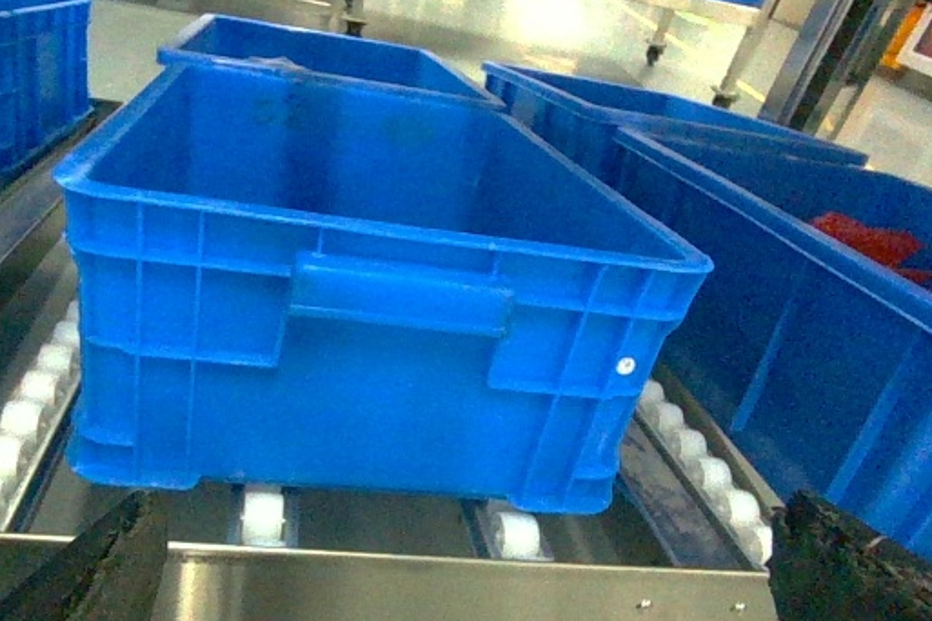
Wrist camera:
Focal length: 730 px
1. How close are the fingertips to the blue crate at pixel <358, 285>, distance-wise, in centimeters? Digits only.
23
